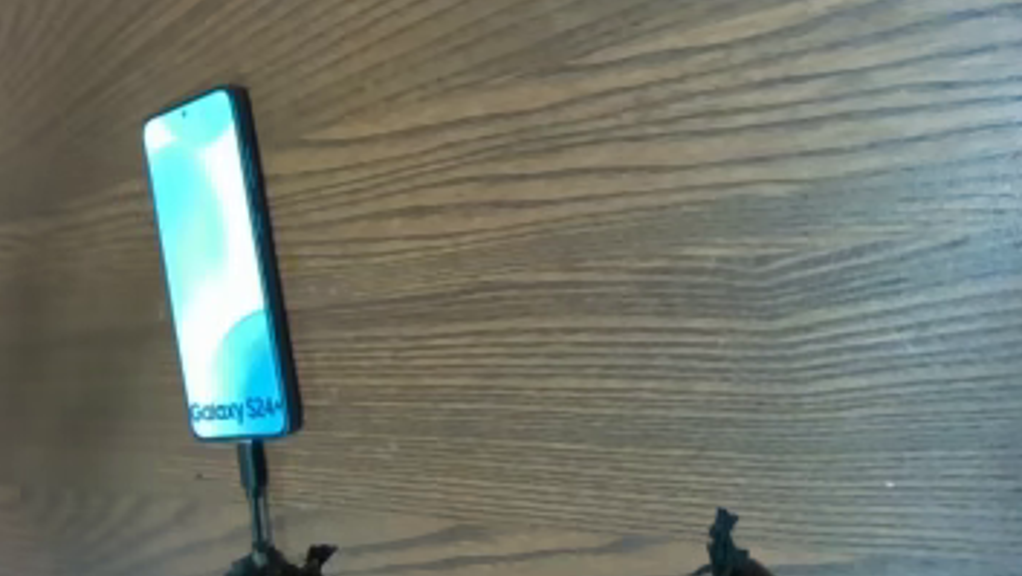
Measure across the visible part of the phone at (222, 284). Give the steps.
True size ≈ 15.8 cm
Opposite edges: (192, 98), (248, 438)
Size in the image = √((248 − 192)² + (438 − 98)²) = 345 px
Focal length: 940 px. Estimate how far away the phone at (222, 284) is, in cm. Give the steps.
Depth = focal length × true size ÷ size in the image = 940 × 15.8 ÷ 345 = 43.0 cm
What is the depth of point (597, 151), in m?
0.32
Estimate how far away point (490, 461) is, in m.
0.36
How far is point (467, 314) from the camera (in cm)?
35.6
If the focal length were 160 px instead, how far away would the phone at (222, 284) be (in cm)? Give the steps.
Depth = focal length × true size ÷ size in the image = 160 × 15.8 ÷ 345 = 7.3 cm
